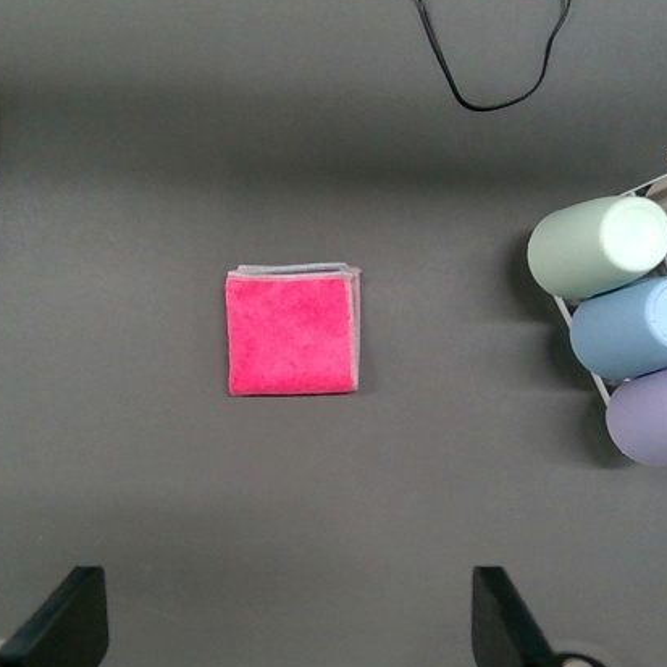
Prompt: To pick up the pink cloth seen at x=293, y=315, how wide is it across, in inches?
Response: 4.8

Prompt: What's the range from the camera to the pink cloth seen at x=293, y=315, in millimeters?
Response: 584

